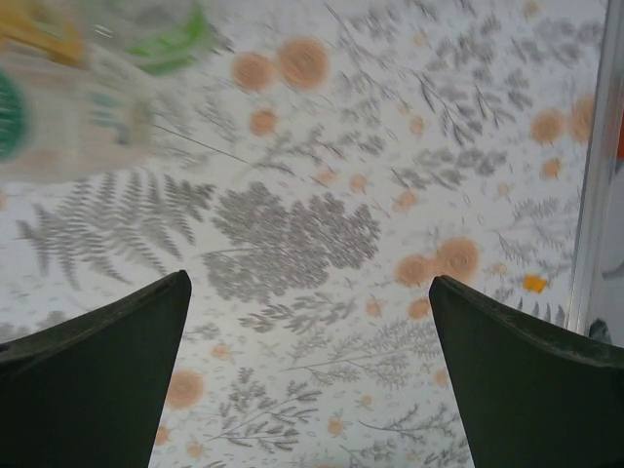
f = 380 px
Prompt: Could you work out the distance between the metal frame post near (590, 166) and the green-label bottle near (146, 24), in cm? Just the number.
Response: 40

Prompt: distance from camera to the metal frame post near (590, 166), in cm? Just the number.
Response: 35

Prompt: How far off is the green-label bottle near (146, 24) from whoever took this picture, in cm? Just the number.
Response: 28

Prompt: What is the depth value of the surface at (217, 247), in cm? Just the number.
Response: 33

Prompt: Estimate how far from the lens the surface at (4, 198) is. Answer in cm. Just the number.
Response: 30

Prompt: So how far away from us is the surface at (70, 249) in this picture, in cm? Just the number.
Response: 31

